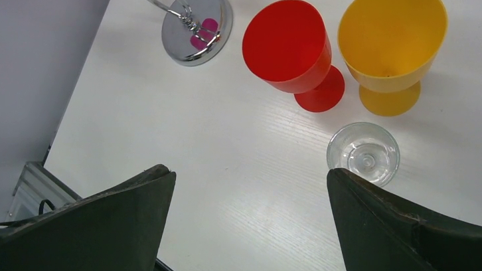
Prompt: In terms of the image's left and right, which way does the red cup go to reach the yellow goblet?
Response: Right

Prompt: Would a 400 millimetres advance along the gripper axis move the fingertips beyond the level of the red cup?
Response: Yes

